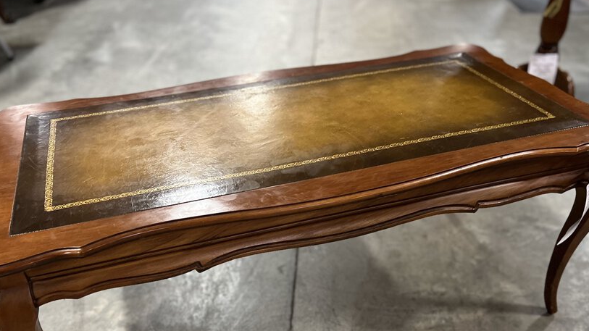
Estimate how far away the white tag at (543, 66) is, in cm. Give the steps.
Edge pixels: (527, 68), (557, 68)
Physical size ~ 13.8 cm
Size in pixels = 557 - 527 = 30 px
Focal length ~ 550 px
Distance from the camera = focal length * physical size / size in pixels = 550 * 13.8 / 30 = 253.0 cm
